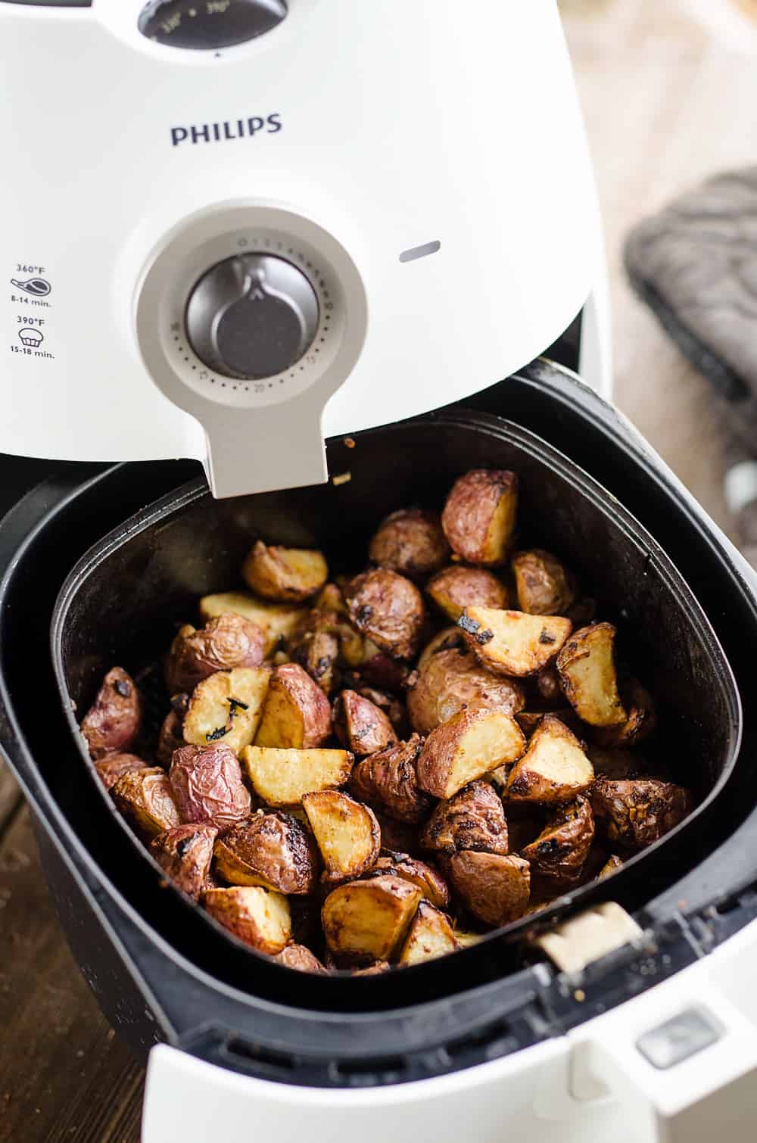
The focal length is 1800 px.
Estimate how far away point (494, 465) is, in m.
0.742
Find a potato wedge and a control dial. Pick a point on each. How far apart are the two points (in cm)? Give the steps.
Potato wedge: at (294, 772), depth ≈ 67.4 cm
Control dial: at (252, 316), depth ≈ 60.4 cm
Difference across the image ≈ 16.1 cm
Depth difference = 67.4 - 60.4 = 7.0 cm
Total distance = √(difference across the image² + depth difference²) = √(16.1² + 7.0²) = 17.6 cm
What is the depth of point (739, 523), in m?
0.936
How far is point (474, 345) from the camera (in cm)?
67.1
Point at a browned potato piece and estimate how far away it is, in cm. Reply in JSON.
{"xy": [457, 687], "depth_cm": 69.8}
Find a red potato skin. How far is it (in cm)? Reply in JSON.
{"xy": [210, 786], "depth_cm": 66.0}
